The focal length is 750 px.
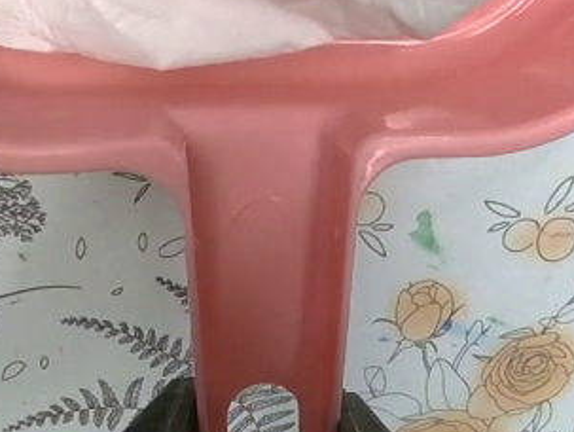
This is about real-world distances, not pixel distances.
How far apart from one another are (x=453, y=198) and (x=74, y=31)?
10.0 centimetres

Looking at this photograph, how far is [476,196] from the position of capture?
18.6 cm

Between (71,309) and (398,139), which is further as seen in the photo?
(71,309)

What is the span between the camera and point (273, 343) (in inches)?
4.72

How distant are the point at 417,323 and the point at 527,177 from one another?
0.156 feet

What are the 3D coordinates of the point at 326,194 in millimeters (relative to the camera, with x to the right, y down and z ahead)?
(6, -3, 114)

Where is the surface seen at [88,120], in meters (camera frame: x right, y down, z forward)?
(-0.030, -0.014, 0.115)

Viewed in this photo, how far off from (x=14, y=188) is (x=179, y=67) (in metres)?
0.067

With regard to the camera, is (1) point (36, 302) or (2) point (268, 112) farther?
(1) point (36, 302)

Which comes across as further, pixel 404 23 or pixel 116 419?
pixel 116 419

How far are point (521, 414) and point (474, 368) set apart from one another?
0.080ft

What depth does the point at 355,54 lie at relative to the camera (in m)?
0.134

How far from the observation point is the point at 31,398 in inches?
7.98

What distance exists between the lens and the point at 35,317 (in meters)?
0.192

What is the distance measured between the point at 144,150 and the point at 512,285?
0.124 meters

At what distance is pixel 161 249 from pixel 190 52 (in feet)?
0.226

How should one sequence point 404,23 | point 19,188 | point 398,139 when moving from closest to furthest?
point 398,139 < point 404,23 < point 19,188

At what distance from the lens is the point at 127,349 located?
198 millimetres

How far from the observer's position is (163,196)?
180 mm

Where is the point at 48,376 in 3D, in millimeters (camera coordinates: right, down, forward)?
(-66, 44, 199)

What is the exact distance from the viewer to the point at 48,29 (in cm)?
12.5

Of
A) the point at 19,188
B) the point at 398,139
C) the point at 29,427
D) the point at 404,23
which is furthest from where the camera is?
the point at 29,427

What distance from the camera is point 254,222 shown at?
0.374 ft
